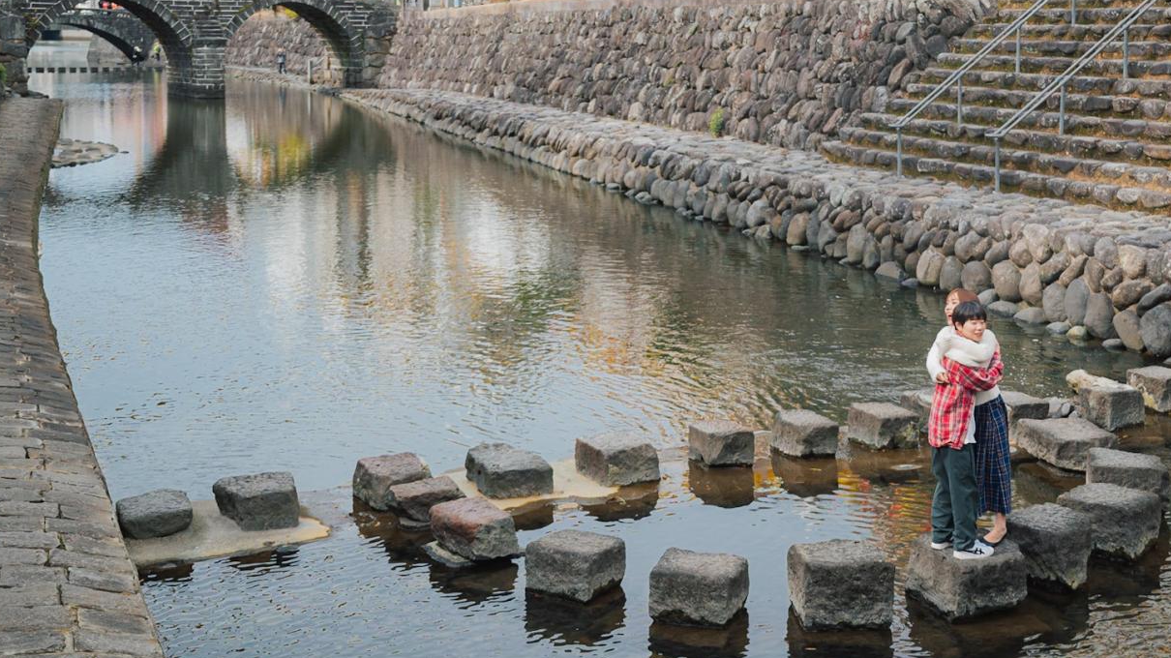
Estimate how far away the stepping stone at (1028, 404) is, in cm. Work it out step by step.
Endpoints: (1005, 405), (1049, 405)
Real size ~ 32.4 cm
Size in the image = 1049 - 1005 = 44 px
Focal length ~ 1390 px
Depth = focal length * real size / size in the image = 1390 * 32.4 / 44 = 1023.5 cm
